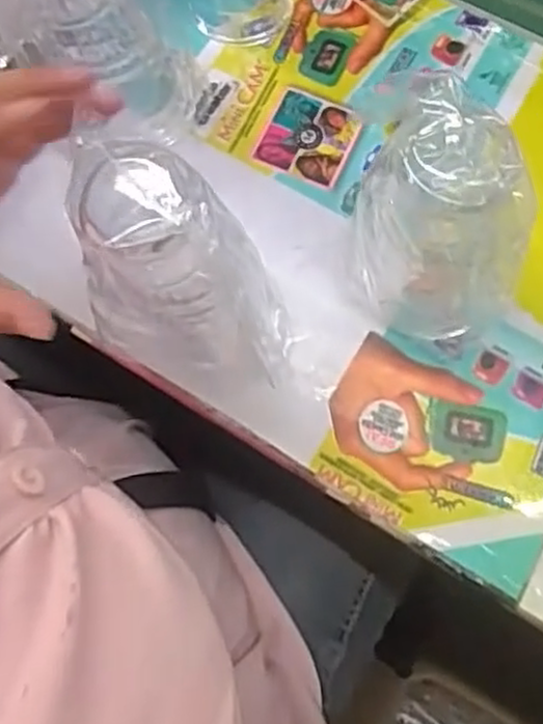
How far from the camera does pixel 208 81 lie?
509 mm

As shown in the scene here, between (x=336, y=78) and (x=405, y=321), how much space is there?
18.4 cm

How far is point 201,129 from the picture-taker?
510mm

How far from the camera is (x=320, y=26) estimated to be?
51.7 cm

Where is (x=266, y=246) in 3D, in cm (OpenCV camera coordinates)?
(-0.1, -8.0, 49.0)

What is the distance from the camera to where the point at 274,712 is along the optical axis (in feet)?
1.69

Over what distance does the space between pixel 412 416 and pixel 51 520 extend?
0.722 feet

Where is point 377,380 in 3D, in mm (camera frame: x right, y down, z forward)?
(66, 5, 464)

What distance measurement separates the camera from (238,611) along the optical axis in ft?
1.75

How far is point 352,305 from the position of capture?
1.547 feet

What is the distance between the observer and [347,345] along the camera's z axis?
47.0cm

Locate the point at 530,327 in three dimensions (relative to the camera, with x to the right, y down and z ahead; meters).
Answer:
(0.159, -0.025, 0.453)

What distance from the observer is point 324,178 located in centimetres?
49.3

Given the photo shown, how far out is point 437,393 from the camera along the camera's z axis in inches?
18.09
